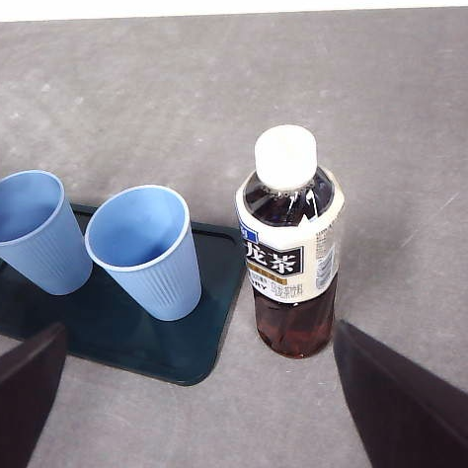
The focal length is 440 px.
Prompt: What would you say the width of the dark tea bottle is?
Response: roughly 5.4 centimeters

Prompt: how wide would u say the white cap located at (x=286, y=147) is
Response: roughly 3.0 centimeters

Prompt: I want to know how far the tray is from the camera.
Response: roughly 40.9 centimeters

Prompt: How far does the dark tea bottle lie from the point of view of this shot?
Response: roughly 23.3 centimeters

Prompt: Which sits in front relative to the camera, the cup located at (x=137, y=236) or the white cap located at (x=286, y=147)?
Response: the white cap

